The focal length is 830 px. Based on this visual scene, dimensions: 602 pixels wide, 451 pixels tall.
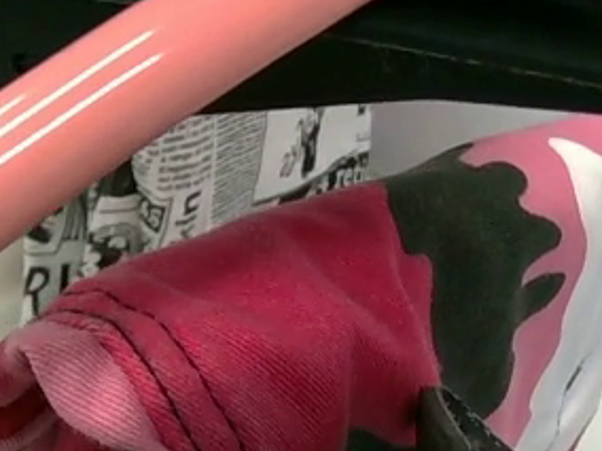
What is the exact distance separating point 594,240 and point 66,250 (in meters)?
0.332

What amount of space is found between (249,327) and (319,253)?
25 millimetres

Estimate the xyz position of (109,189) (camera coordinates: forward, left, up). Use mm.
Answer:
(418, 95, 17)

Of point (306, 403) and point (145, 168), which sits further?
point (145, 168)

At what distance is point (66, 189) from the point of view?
71 mm

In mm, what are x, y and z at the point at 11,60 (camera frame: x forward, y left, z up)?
(96, 32, 18)

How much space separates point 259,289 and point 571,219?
9.4 centimetres

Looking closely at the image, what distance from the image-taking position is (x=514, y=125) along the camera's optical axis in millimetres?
696

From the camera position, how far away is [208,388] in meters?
0.110

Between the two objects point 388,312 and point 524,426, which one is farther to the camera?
point 524,426

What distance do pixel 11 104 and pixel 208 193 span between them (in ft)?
1.234

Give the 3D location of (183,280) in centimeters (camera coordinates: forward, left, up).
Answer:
(12.2, 1.7, -0.8)

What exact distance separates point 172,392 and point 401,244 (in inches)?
2.35

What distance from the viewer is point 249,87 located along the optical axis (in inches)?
3.70

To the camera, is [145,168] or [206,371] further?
[145,168]

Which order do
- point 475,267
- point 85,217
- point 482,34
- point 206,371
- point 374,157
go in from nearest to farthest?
point 482,34, point 206,371, point 475,267, point 85,217, point 374,157

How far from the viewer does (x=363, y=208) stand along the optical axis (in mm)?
151

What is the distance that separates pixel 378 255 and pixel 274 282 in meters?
0.025

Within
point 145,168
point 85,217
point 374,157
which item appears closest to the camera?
point 145,168

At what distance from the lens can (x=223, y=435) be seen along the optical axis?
0.359ft

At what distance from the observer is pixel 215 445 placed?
0.357 feet

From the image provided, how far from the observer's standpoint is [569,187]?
19.1cm

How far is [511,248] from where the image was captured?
17.4 cm
